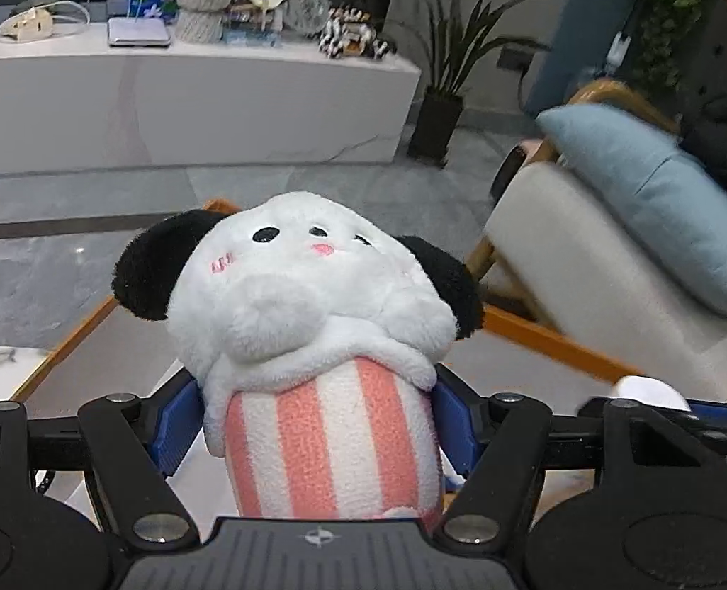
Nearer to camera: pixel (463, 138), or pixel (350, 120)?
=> Pixel (350, 120).
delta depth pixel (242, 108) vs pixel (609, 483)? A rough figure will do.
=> Around 4 ft.
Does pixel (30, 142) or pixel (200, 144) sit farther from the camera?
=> Pixel (200, 144).
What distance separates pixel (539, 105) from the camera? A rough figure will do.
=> Around 7 ft.
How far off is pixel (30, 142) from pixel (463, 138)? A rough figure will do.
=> Around 5 ft.
